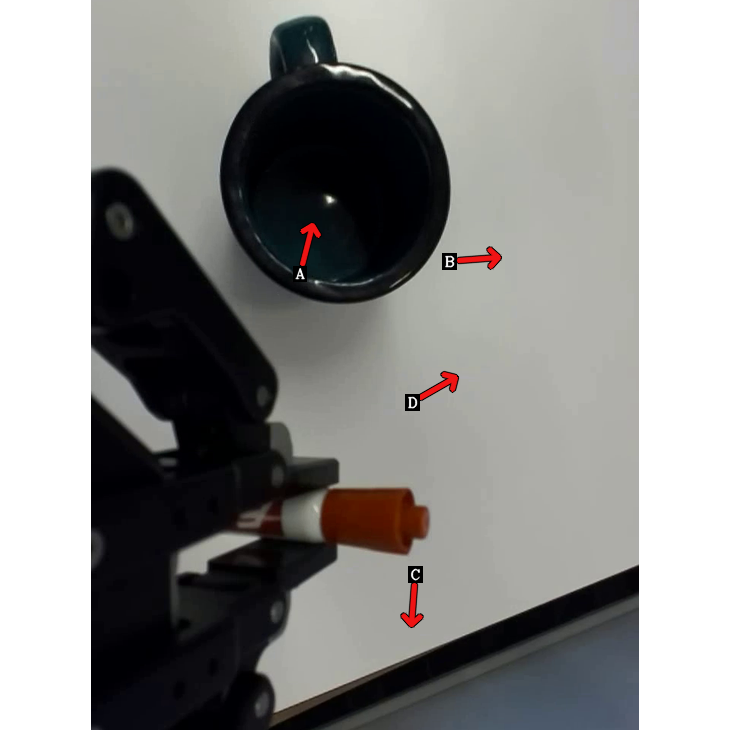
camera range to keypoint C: 389mm.
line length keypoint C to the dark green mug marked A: 281mm.
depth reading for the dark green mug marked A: 341mm.
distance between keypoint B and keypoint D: 83mm.
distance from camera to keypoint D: 376mm.
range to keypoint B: 373mm.
